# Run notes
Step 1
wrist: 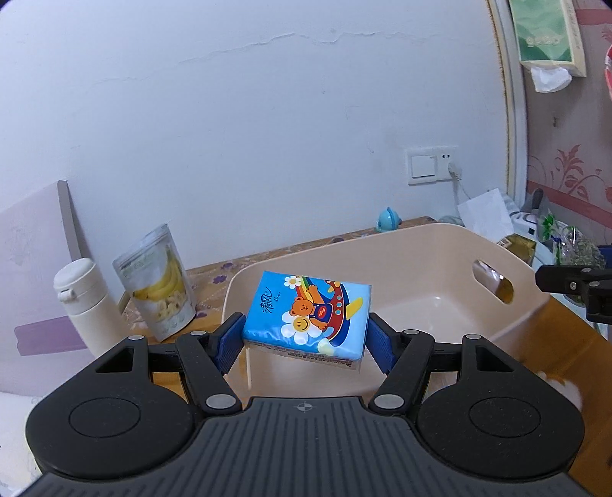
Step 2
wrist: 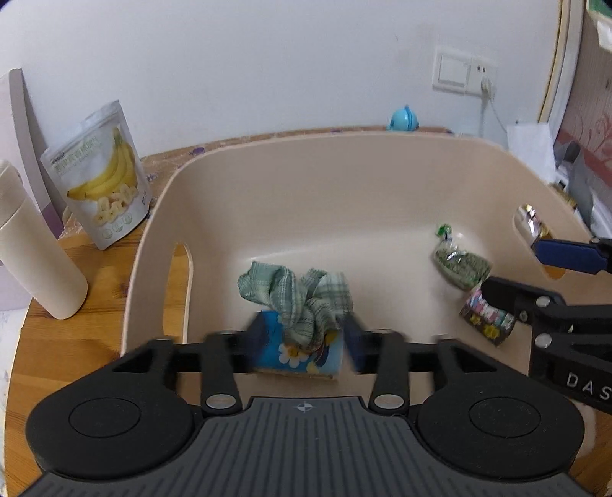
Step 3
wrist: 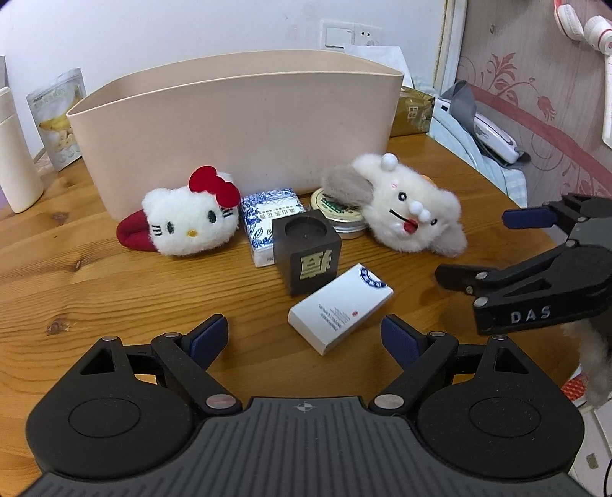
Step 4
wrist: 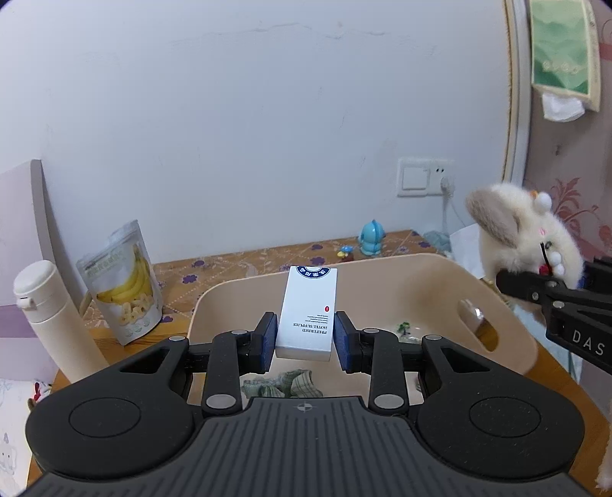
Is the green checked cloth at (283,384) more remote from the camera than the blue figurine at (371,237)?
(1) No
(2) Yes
1
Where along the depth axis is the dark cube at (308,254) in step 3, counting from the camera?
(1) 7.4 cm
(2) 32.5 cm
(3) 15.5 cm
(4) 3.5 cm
3
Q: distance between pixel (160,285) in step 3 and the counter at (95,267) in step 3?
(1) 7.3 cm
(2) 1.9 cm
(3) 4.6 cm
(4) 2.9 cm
1
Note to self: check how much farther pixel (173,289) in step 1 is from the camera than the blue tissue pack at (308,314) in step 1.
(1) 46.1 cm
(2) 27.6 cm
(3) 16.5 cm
2
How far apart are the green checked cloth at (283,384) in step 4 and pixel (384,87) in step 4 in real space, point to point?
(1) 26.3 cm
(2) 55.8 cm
2
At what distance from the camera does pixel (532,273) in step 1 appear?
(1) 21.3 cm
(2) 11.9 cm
1
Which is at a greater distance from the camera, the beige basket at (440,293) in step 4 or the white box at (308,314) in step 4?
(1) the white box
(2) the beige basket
2
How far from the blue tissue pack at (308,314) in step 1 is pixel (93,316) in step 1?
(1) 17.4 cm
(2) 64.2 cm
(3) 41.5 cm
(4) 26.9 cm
4
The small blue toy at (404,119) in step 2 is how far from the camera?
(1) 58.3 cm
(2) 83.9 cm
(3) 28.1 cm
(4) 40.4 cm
4
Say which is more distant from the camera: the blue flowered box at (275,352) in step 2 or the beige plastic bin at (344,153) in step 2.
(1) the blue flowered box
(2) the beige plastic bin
2
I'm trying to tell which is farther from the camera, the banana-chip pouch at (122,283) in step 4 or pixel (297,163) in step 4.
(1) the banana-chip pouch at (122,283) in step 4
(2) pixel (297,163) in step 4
2
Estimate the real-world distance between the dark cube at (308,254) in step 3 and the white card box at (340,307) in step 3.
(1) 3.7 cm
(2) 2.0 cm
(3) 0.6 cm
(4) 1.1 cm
1
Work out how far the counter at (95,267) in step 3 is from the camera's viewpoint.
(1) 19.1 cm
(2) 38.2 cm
1
